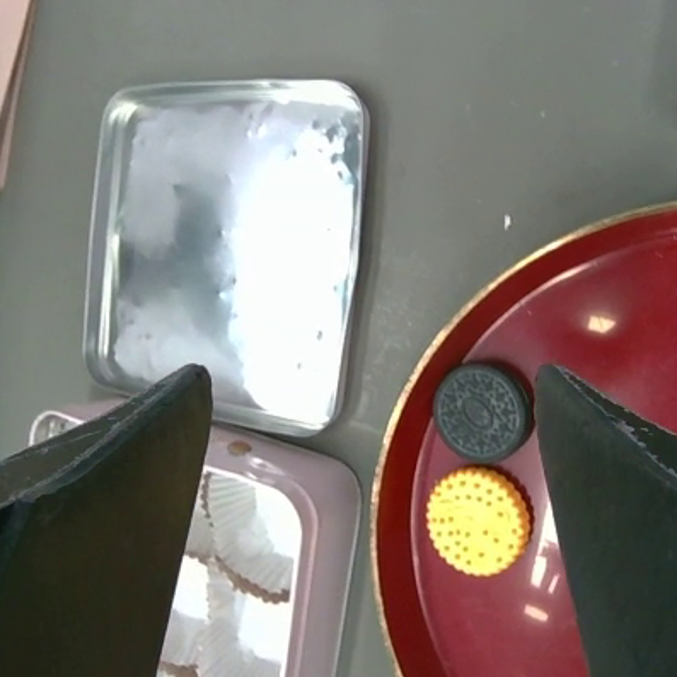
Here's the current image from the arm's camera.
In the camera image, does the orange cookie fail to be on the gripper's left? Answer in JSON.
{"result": "yes"}
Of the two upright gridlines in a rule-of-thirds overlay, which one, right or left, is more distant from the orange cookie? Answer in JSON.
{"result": "left"}
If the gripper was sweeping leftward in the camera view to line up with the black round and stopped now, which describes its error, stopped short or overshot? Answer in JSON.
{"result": "overshot"}
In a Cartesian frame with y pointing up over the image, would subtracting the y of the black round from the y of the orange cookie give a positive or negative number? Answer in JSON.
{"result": "negative"}
